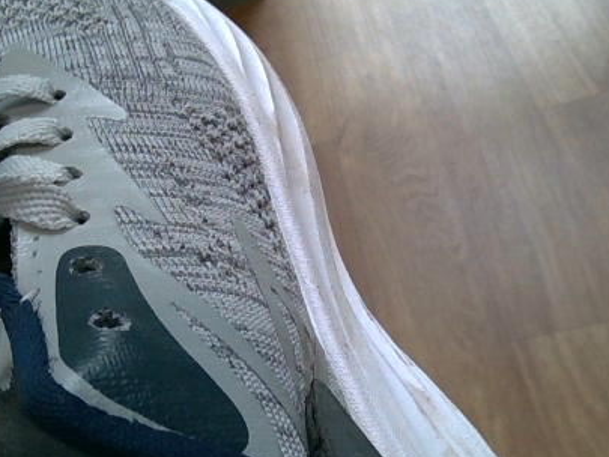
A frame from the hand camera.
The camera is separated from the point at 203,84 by 0.137 m.
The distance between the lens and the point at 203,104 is 0.132 m.
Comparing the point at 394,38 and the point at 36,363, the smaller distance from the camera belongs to the point at 36,363.
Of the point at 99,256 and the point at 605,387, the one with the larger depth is the point at 605,387.
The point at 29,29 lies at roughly 0.140 m from the camera.
